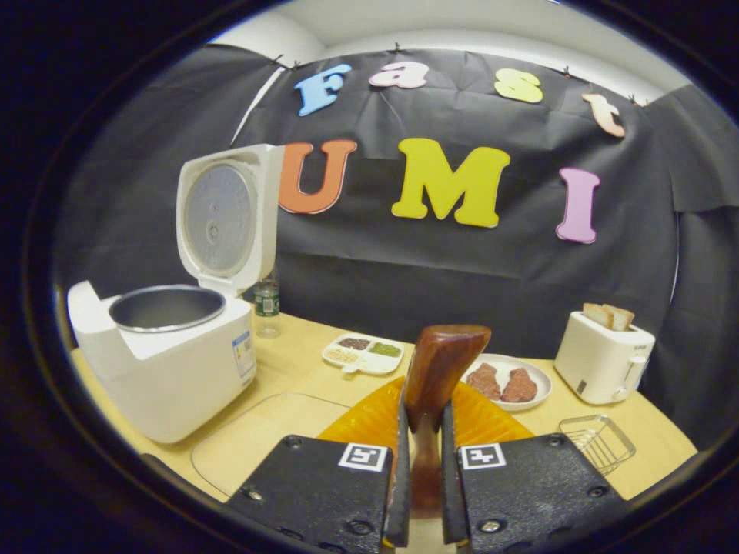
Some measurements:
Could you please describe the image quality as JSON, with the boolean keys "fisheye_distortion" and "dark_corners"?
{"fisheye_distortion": true, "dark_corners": true}
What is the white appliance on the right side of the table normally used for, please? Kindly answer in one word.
Toasting
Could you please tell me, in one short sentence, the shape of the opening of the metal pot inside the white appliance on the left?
The opening of the pot is round.
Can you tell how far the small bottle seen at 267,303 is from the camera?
About 53.1 cm
